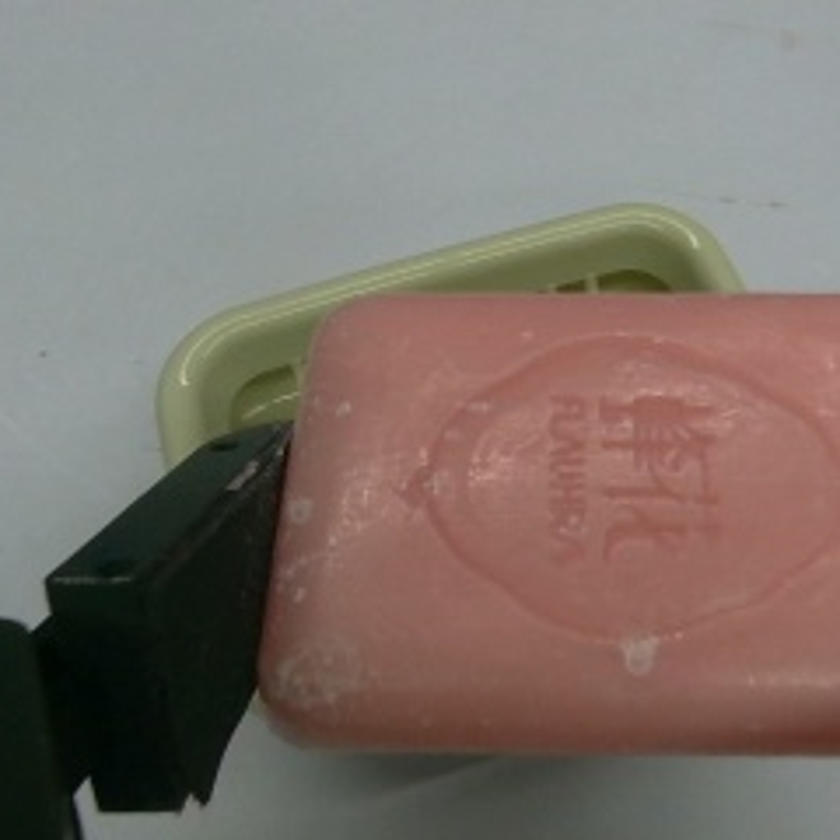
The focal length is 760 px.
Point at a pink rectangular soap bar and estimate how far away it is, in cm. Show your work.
Pixel: (635, 551)
Opposite edges: (637, 299), (637, 750)
Size in the image = 750 − 299 = 451 px
Real size ≈ 4.6 cm
Depth = focal length × real size ÷ size in the image = 760 × 4.6 ÷ 451 = 7.8 cm
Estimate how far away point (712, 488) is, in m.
0.075
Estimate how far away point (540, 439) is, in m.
0.077
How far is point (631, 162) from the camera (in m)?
0.220
